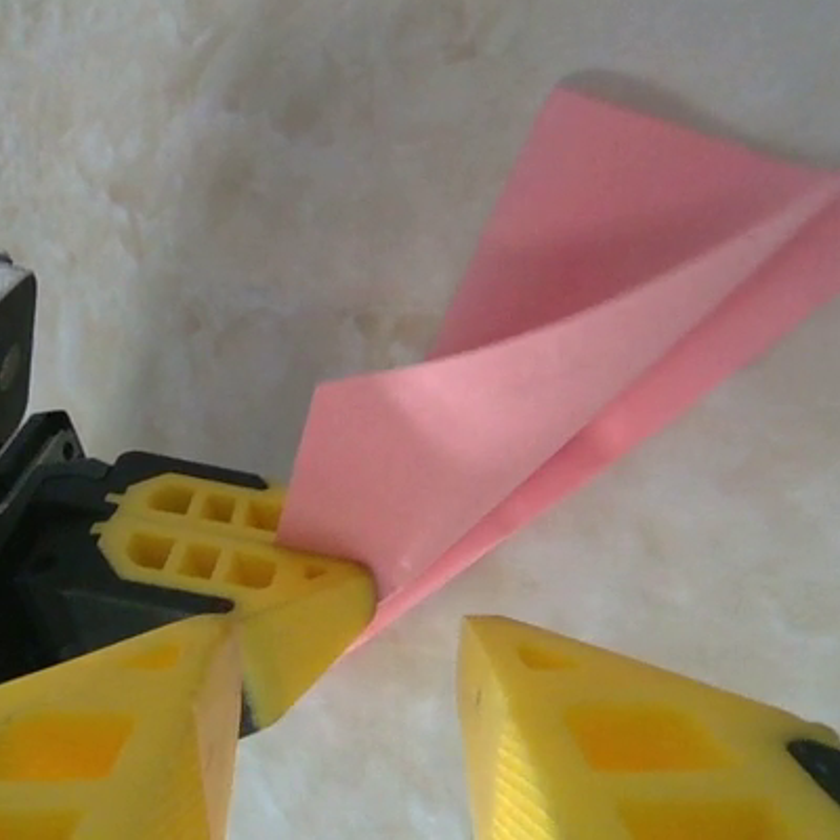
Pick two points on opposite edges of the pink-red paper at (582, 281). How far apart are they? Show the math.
True size: about 11.9 cm
Endpoints: (287, 511), (749, 152)
Apparent size = sqrt((749 - 287)^2 + (511 - 152)^2) = 585 px
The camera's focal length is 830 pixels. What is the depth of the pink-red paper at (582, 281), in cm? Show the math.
Distance from the camera = focal length * true size / apparent size = 830 * 11.9 / 585 = 16.9 cm
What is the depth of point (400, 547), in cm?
18.5
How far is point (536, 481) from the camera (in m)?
0.180
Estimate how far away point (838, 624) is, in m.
0.137
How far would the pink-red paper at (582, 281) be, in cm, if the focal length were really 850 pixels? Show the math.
Distance from the camera = focal length * true size / apparent size = 850 * 11.9 / 585 = 17.3 cm
